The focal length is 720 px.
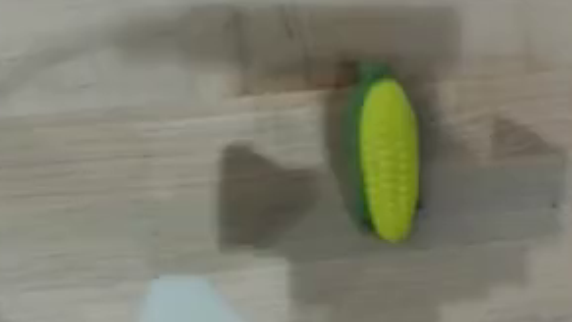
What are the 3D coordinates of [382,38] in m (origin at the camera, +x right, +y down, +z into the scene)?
(0.053, -0.067, 0.395)

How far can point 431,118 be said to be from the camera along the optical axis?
394 mm

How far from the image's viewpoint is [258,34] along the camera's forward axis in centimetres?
39.4

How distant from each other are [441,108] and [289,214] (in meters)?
0.102

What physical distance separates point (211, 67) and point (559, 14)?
19.5 cm

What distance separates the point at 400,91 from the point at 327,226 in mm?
84

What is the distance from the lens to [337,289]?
0.390 meters

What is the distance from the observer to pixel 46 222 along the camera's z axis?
15.25 inches

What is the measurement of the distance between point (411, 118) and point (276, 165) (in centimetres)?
7.8

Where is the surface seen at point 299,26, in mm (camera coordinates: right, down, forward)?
(8, -72, 395)

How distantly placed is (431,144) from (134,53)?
0.548 feet

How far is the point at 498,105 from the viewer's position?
0.395 m

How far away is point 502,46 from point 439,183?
0.276 feet

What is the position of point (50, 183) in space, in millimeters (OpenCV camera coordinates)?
(-123, 13, 388)

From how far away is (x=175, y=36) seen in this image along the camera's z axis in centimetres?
39.3

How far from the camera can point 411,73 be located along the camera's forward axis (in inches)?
15.54

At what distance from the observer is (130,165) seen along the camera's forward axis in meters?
0.389

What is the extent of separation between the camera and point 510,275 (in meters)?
0.392
